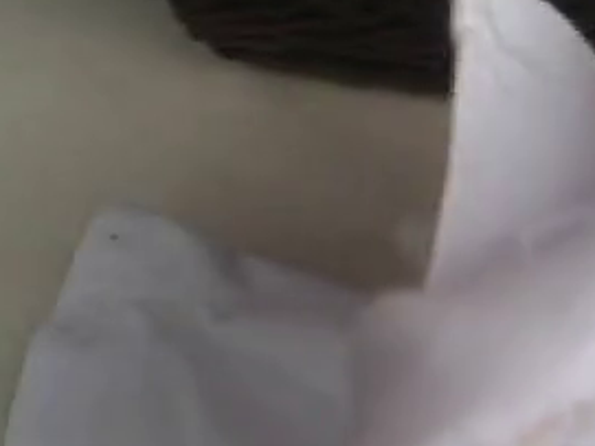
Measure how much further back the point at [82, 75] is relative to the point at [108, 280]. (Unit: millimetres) 70 millimeters.
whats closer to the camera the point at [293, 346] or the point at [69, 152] The point at [293, 346].
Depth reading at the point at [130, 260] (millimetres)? 429 millimeters.
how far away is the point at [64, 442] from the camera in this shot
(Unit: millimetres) 405 millimeters.
